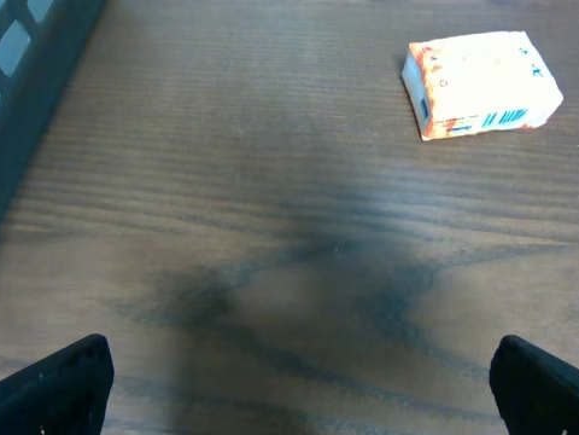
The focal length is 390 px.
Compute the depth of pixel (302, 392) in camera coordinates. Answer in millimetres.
Somewhere near 173 millimetres.
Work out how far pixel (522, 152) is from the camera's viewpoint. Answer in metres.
Roughly 0.219 metres from the viewpoint.
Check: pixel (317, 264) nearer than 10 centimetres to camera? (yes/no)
no
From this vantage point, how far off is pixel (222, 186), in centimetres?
Pixel (222, 186) sits about 21.6 centimetres away.
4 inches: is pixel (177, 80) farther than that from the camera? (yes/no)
yes
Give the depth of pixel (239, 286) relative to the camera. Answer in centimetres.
Looks like 19.4 centimetres.
